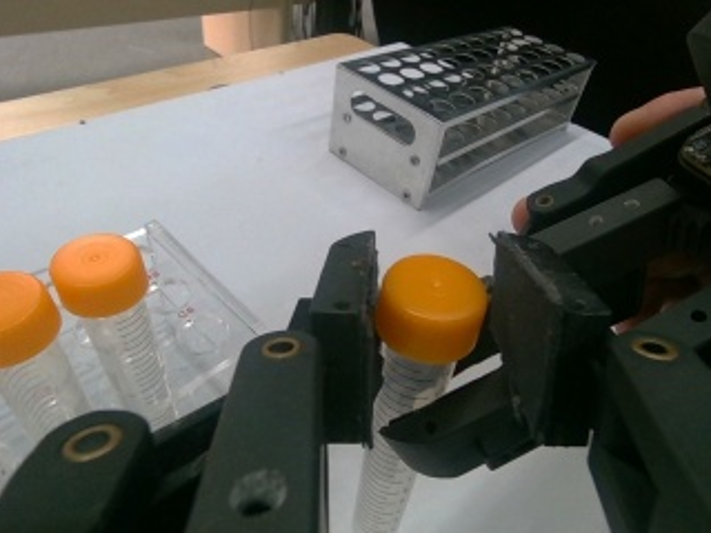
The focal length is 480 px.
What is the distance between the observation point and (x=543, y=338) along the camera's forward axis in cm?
7.5

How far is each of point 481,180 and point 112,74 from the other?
1985mm

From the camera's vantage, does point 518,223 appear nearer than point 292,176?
Yes

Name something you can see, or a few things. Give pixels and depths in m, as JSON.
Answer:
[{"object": "cap", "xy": [434, 305], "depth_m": 0.087}]

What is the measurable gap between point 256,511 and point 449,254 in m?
0.292

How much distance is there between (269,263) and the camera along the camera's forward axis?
304 mm

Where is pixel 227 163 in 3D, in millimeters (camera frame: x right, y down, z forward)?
(-97, -79, 376)

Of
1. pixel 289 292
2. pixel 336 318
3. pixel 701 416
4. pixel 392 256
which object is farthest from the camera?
pixel 392 256

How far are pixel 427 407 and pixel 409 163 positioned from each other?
10.26 inches

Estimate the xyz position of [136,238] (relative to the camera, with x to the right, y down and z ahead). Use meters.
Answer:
(-0.090, -0.011, 0.205)

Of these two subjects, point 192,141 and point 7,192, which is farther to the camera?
point 192,141

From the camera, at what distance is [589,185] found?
0.434 ft

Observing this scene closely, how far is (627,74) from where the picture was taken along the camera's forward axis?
3.150 ft

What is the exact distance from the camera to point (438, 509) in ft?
0.677

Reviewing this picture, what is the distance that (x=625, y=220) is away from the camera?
0.123 m

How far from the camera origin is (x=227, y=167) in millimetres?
371

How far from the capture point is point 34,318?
0.370 ft

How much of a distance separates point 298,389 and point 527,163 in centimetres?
41.8
